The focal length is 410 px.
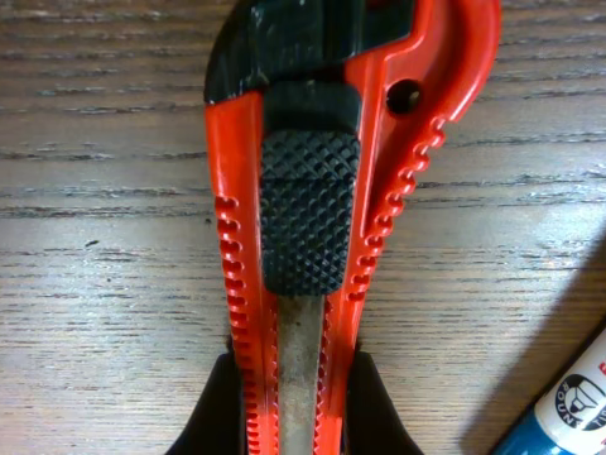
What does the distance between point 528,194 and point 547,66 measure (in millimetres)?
22

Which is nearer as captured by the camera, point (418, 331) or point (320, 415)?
point (320, 415)

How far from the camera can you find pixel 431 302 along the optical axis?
87 mm

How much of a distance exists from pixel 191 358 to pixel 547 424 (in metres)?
0.09

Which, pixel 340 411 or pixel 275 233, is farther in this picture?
pixel 340 411

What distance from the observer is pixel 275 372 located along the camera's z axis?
8.4cm

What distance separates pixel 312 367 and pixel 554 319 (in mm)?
55

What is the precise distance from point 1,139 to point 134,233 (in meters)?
0.03

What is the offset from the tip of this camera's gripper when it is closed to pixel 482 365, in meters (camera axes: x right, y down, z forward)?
(0.046, 0.000, 0.004)

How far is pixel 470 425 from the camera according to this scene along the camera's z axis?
0.11 m

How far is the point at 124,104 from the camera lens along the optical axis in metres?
0.06

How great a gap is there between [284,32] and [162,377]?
8.6cm

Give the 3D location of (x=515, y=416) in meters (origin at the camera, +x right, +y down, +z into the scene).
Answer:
(0.058, 0.051, 0.111)

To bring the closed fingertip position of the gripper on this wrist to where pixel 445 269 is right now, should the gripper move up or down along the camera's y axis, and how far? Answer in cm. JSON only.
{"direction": "up", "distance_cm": 2.5}

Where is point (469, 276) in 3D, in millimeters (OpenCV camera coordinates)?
(34, 10, 83)

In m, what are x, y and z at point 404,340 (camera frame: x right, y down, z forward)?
(0.023, 0.026, 0.094)

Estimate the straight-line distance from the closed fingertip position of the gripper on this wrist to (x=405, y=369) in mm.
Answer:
28

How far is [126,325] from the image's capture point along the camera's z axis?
9.2 cm

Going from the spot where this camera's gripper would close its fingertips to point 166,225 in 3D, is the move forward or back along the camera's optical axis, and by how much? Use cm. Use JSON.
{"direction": "back", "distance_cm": 1.8}

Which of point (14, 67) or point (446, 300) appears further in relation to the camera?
point (446, 300)

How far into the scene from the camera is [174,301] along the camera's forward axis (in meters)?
0.09

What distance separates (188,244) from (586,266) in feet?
0.26

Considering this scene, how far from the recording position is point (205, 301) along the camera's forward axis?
87mm

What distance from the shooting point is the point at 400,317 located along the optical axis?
90mm

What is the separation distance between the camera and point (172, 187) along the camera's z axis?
2.87 inches
